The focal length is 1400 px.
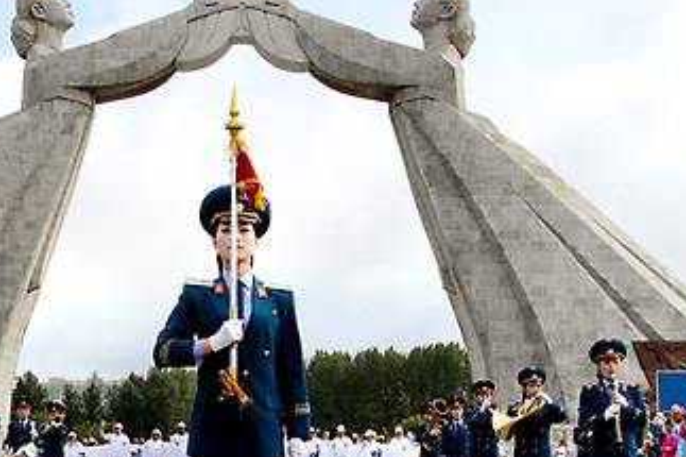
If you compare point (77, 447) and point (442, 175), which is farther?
point (442, 175)

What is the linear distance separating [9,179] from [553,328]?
1977 centimetres

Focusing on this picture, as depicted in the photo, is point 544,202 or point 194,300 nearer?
point 194,300

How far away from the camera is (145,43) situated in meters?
50.9

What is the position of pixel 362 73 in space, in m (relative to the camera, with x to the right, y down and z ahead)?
(0.67, -5.64, 51.65)

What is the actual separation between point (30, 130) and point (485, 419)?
34.7m

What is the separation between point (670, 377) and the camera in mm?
35706

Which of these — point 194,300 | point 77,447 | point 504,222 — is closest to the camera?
point 194,300

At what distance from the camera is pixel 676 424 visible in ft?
97.2

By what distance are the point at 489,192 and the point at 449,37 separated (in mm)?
6749

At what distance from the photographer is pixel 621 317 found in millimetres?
46541

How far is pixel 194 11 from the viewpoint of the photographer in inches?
2023

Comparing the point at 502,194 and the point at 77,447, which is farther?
the point at 502,194

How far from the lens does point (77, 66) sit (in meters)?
51.0

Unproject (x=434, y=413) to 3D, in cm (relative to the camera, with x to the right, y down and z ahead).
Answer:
(183, 371, 2820)

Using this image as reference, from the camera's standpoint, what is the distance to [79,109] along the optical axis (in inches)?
2008

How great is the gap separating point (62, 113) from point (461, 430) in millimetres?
32795

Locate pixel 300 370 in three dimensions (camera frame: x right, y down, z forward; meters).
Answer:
(-0.21, 0.72, 7.07)

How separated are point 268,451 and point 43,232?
4419 centimetres

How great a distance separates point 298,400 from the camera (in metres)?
7.02

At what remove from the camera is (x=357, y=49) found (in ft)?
169

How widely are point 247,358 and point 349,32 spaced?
45352mm

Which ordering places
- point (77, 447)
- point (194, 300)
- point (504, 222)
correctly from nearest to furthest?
point (194, 300)
point (77, 447)
point (504, 222)
